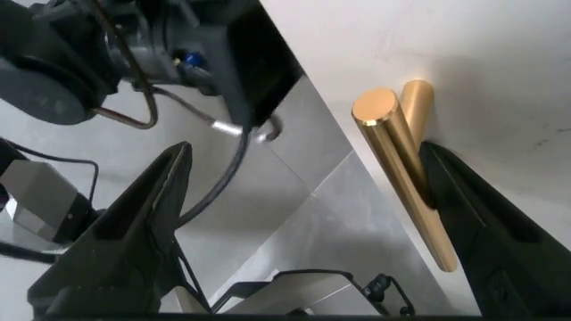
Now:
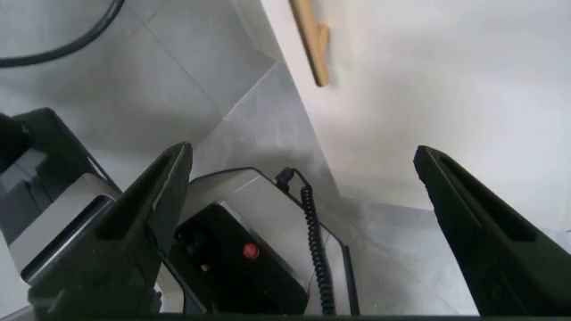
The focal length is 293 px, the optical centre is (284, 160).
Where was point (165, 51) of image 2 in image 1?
[257, 138]
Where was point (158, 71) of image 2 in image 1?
[250, 157]
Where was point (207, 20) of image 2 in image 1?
[296, 106]
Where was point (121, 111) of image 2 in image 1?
[216, 194]
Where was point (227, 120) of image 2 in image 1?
[314, 196]
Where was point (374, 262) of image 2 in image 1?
out of view
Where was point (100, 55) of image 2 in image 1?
[201, 149]
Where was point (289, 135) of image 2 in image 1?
[382, 218]
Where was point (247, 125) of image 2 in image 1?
[335, 202]
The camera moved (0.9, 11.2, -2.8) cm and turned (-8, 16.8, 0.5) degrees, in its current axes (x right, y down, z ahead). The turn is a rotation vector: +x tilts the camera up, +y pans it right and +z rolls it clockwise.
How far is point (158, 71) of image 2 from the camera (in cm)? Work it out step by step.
In image 1: (250, 157)
Lens distortion: small
Without the rotation = (250, 157) rotated by (8, -16.8, -0.5) degrees = (156, 114)
Shift in y = 114 - 71 = 43 px
Pixels from centre = 114 - 160 = -46 px
Depth = (focal length × move down - pixels from centre × move ahead) / shift = (293 × 11.2 - (-46) × (-2.8)) / 43 = (3281.6 - 128.8) / 43 = 3152.8 / 43 = 73.3 cm
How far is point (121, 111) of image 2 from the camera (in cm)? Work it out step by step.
In image 1: (216, 194)
Lens distortion: small
Without the rotation = (216, 194) rotated by (8, -16.8, -0.5) degrees = (117, 155)
Shift in y = 155 - 111 = 44 px
Pixels from centre = 155 - 160 = -5 px
Depth = (focal length × move down - pixels from centre × move ahead) / shift = (293 × 11.2 - (-5) × (-2.8)) / 44 = (3281.6 - 14) / 44 = 3267.6 / 44 = 74.3 cm
